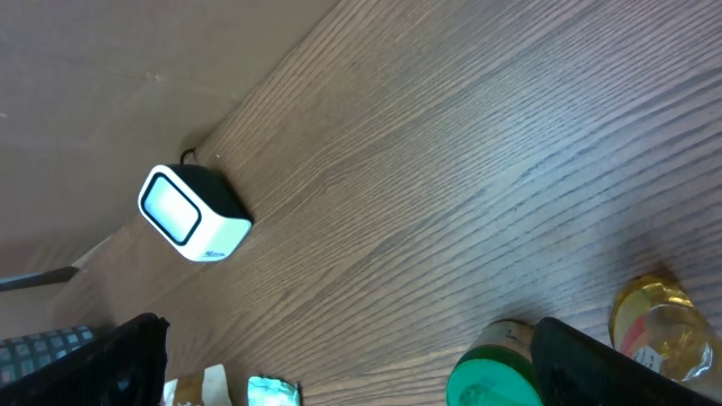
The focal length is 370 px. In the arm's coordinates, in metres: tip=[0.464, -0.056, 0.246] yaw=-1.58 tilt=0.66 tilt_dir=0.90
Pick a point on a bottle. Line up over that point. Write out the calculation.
Bottle: at (662, 336)
Going straight down, the gripper lands at: (516, 233)
Offset right in the picture ≈ 0.087 m
Offset up in the picture ≈ -0.042 m
Picture right, in the arm's axes = (cos(yaw), sin(yaw)) = (cos(-1.58), sin(-1.58)) = (-0.009, -1.000)
Picture up, in the arm's axes = (-sin(yaw), cos(yaw)) = (1.000, -0.009)
Move = offset right × picture right + offset up × picture up = 0.087 × (-0.009, -1.000) + (-0.042) × (1.000, -0.009) = (-0.043, -0.087) m
Target = tip + move = (0.464, -0.056) + (-0.043, -0.087) = (0.421, -0.143) m
Distance to move = √((-0.043)² + (-0.087)²) = 0.097 m
Lined up already (within 0.02 m)? 0.097 ≥ 0.02, so no
